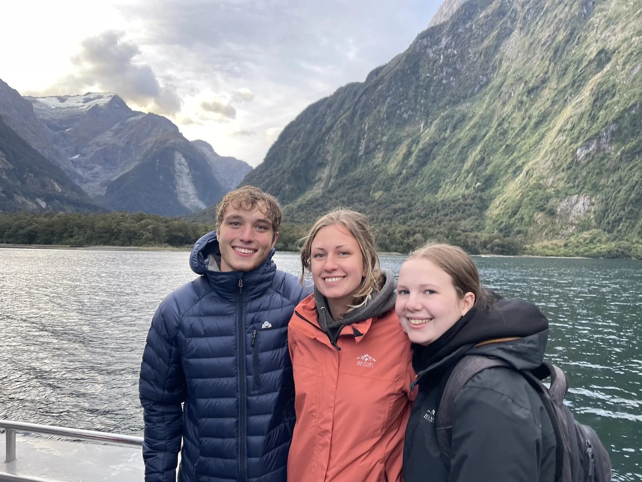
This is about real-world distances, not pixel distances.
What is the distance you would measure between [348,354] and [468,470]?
33.5 inches

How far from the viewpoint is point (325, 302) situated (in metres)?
2.50

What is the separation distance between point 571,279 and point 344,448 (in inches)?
2310

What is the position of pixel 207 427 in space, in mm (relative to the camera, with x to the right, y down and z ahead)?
(-675, 1113, 2516)

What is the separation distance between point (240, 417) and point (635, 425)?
44.6 feet

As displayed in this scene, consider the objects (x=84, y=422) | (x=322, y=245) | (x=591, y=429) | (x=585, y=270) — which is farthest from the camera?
(x=585, y=270)

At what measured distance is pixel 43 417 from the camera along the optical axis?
12469mm

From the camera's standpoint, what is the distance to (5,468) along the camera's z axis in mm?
3525

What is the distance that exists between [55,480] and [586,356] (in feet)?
67.7

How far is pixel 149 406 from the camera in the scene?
2613mm

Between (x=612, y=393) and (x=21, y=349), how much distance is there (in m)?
23.8

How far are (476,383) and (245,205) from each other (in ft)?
5.49

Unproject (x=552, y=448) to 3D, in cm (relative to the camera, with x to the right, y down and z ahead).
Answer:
(87, 78, 159)

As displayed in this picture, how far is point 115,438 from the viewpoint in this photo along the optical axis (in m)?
3.36

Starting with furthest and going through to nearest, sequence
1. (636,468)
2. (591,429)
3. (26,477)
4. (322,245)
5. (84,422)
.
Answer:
(84,422) > (636,468) > (26,477) > (322,245) > (591,429)

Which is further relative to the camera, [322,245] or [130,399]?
[130,399]

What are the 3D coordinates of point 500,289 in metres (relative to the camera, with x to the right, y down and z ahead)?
(16.38, 4.45, 38.56)

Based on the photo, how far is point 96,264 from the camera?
60.8m

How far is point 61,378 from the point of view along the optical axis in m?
15.8

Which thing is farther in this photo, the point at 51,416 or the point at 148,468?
the point at 51,416

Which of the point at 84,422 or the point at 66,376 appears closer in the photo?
the point at 84,422

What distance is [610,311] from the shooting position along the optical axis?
2958cm

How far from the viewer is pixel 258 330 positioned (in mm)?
2592
